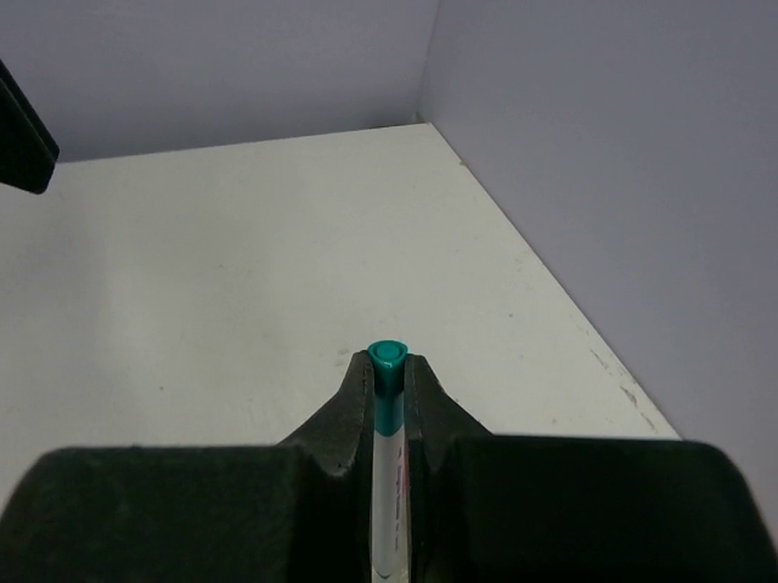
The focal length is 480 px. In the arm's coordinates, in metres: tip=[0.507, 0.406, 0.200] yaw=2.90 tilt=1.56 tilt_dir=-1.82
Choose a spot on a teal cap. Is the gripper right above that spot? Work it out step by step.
Teal cap: pixel (389, 425)
Spot straight below the gripper: (388, 369)
Offset right in the picture ~ 0.003 m
Offset up in the picture ~ -0.013 m
Picture right, in the arm's axes = (cos(yaw), sin(yaw)) = (cos(2.90), sin(2.90)) = (-0.971, 0.239)
Picture up, in the arm's axes = (-sin(yaw), cos(yaw)) = (-0.239, -0.971)
Move = offset right * picture right + offset up * picture up = 0.003 * (-0.971, 0.239) + (-0.013) * (-0.239, -0.971) = (0.000, 0.013) m
Target = tip + move = (0.507, 0.406) + (0.000, 0.013) = (0.507, 0.419) m
Distance to move = sqrt(0.000**2 + 0.013**2) = 0.013 m
Lined up (within 0.02 m)? 0.013 < 0.02, so yes
